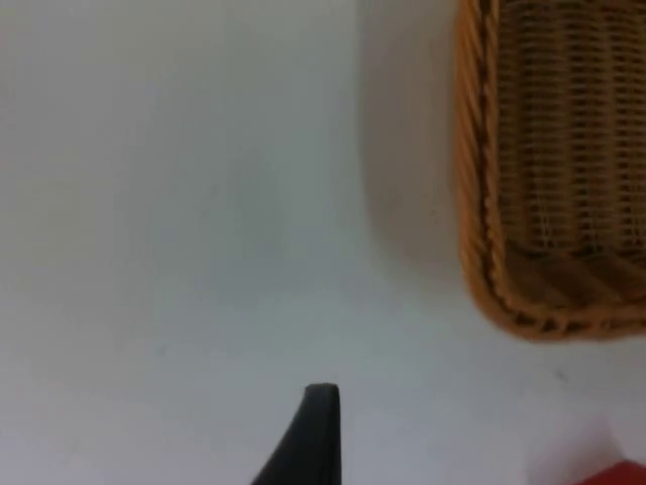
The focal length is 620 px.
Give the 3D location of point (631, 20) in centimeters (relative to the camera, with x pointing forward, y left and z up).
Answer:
(31.3, -15.3, 11.7)

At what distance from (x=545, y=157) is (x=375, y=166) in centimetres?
8.3

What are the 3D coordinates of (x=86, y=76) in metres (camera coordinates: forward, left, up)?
(0.275, 0.106, 0.078)

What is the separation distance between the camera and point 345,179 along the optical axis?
0.976 ft

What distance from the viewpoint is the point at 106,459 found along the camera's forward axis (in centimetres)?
26.0

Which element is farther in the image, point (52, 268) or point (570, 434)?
point (570, 434)

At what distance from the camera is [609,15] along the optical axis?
0.312 metres

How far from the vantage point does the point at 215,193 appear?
0.281 m

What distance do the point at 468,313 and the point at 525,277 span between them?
40mm

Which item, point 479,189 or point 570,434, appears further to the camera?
point 570,434

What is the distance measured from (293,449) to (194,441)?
159mm

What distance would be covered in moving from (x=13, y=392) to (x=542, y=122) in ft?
0.877

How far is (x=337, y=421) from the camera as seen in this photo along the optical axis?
0.142 meters

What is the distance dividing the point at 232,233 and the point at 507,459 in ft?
0.567

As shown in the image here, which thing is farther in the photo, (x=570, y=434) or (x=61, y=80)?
(x=570, y=434)

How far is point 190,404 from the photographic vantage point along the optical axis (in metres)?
0.270

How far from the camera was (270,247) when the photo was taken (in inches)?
11.22

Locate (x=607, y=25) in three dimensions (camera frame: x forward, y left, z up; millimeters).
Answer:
(311, -140, 114)

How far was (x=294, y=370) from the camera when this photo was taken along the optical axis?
283 millimetres

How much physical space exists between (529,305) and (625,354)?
0.368ft

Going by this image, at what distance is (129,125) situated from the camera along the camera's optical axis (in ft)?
0.905
